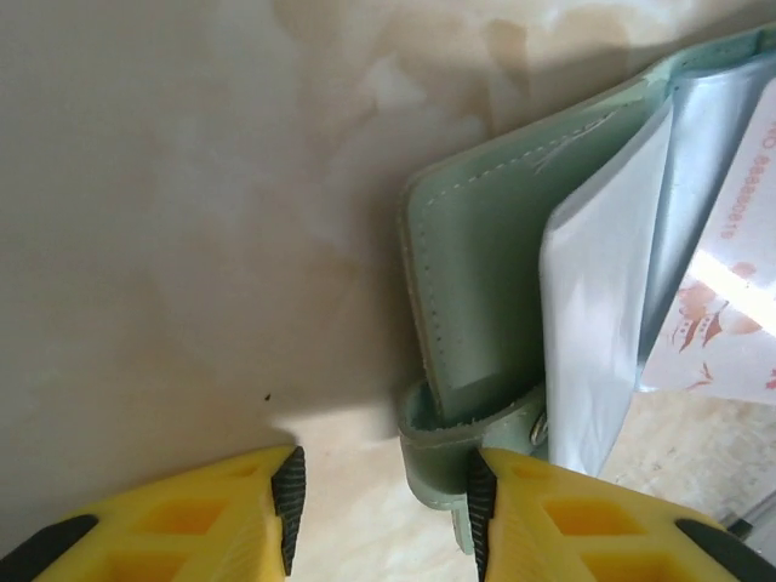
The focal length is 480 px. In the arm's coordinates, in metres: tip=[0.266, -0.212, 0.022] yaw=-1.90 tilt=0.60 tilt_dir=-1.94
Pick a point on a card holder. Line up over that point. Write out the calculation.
Card holder: pixel (478, 209)
Where the gripper would land: (359, 441)
Offset right in the picture ≈ 0.019 m
Offset up in the picture ≈ 0.050 m
Picture right, in the arm's axes = (cos(yaw), sin(yaw)) = (cos(-1.90), sin(-1.90)) = (-0.323, -0.946)
Picture up, in the arm's axes = (-sin(yaw), cos(yaw)) = (0.946, -0.323)
Move = offset right × picture right + offset up × picture up = 0.019 × (-0.323, -0.946) + 0.050 × (0.946, -0.323) = (0.041, -0.034) m
Goal = tip + move = (0.266, -0.212) + (0.041, -0.034) = (0.307, -0.246) m
Length of the move = √(0.041² + (-0.034)²) = 0.053 m
Lined up already (within 0.02 m)? 0.053 ≥ 0.02, so no
